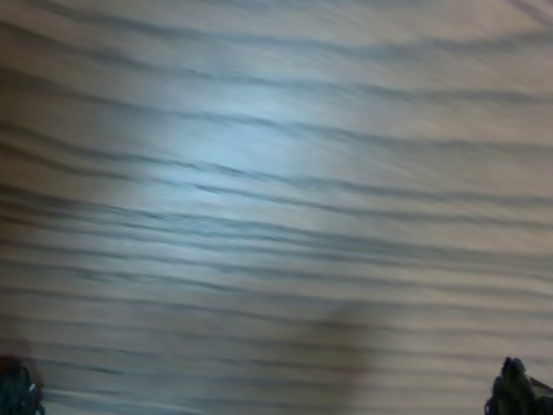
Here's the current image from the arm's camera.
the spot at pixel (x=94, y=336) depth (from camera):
10cm
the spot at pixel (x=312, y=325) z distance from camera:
12cm
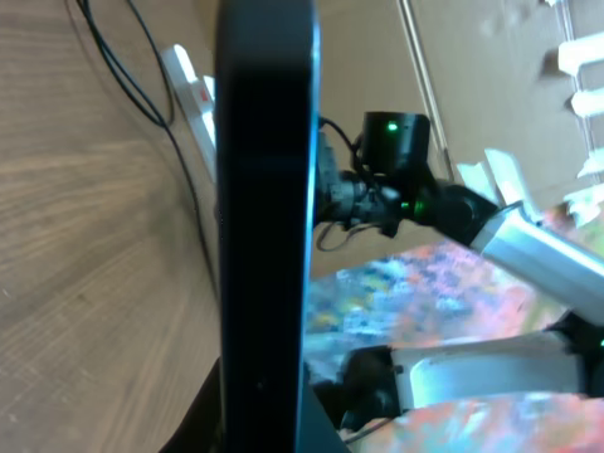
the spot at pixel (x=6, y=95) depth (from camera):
24cm
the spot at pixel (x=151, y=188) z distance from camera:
40cm
